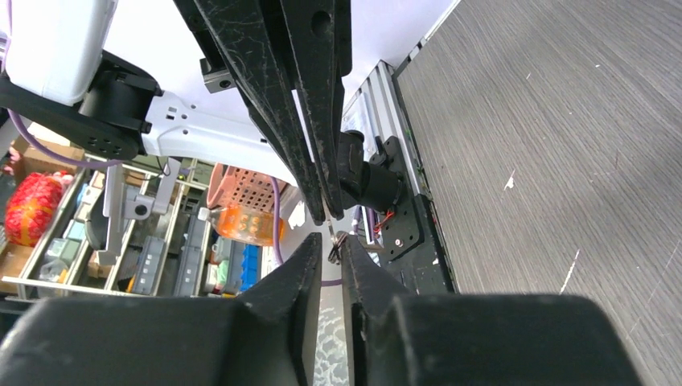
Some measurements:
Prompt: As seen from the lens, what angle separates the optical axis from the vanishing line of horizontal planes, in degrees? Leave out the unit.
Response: 26

